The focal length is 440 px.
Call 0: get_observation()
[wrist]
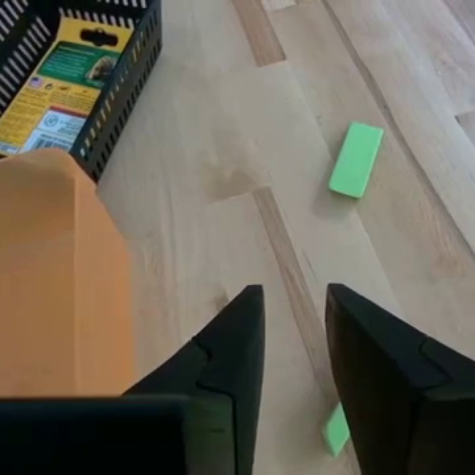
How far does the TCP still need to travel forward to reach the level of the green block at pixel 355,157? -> About 16.9 centimetres
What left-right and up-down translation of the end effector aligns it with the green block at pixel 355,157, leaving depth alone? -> Right: 4.6 centimetres, up: 0.8 centimetres
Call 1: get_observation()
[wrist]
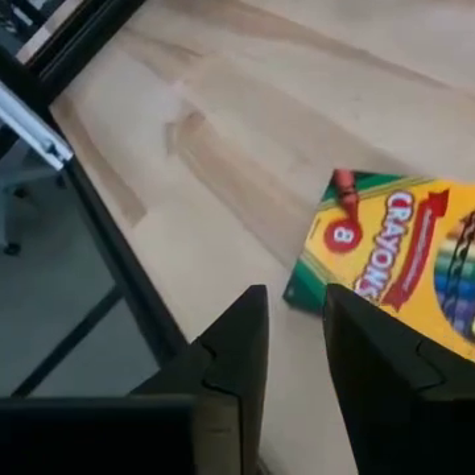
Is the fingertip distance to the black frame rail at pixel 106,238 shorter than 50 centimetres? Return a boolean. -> True
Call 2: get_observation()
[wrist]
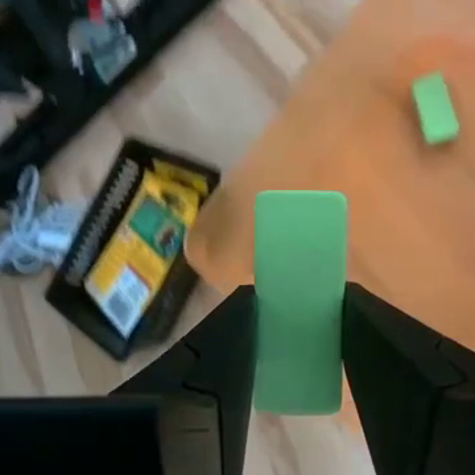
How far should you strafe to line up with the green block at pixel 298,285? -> Left: 0.2 centimetres
